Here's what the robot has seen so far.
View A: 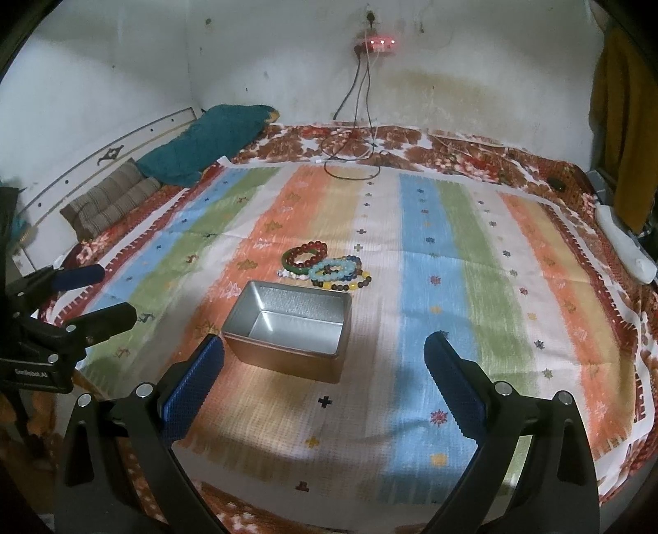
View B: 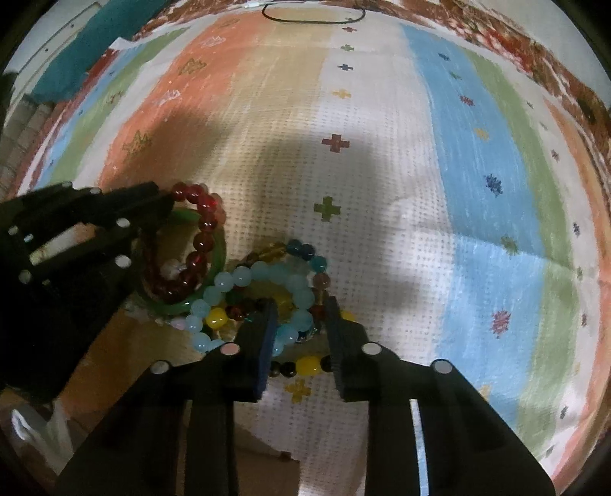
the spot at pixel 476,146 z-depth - 157 mm
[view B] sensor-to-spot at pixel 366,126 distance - 162 mm
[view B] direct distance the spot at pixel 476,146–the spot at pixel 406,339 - 181 mm
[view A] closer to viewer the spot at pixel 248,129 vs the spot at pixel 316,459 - the spot at pixel 316,459
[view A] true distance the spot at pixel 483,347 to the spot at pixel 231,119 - 1169 mm
